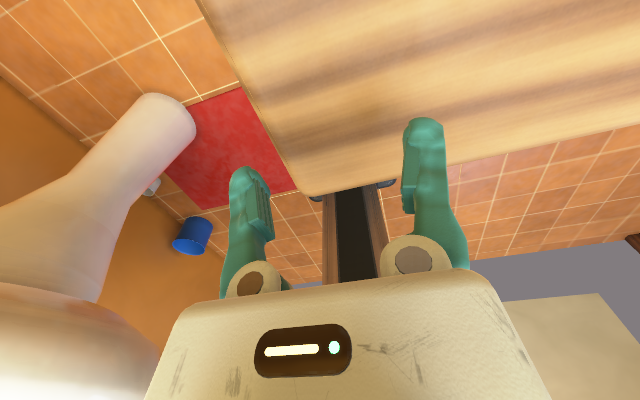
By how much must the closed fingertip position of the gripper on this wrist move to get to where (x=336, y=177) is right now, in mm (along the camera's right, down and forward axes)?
(9, 2, 74)

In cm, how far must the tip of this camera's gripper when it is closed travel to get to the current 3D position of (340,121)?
5.1

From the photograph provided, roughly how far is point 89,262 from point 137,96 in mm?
770

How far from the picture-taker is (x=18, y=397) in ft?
0.81

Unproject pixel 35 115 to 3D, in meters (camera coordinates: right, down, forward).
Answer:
(-1.252, -0.372, 1.026)

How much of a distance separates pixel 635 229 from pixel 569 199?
0.76m

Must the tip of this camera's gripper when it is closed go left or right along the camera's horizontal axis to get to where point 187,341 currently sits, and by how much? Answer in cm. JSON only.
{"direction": "left", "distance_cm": 3.4}

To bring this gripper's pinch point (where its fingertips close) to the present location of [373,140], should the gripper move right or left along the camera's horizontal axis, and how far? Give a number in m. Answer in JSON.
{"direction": "right", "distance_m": 0.034}

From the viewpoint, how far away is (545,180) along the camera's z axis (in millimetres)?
1327

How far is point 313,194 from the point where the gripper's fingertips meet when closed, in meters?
0.09

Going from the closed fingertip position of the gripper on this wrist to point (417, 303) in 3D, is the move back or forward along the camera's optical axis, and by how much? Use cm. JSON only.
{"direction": "back", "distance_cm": 7.9}

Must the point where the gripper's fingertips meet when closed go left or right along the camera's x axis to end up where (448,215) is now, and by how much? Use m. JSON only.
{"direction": "right", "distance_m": 0.034}

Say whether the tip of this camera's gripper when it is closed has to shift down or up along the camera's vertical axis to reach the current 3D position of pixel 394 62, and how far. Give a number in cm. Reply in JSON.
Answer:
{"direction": "up", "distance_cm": 5.8}

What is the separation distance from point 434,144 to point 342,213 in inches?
30.36

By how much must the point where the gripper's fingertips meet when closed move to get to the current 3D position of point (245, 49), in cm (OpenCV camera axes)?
(-4.6, -6.3, 0.8)

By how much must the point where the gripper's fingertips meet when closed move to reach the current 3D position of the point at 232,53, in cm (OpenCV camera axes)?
(-5.4, -6.2, 1.0)

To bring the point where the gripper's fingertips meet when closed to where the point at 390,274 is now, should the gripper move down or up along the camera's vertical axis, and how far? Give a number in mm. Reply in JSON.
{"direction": "down", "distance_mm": 41}

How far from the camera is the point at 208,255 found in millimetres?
1836

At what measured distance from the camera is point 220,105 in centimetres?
102.0

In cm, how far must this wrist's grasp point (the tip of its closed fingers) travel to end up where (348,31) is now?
6.9
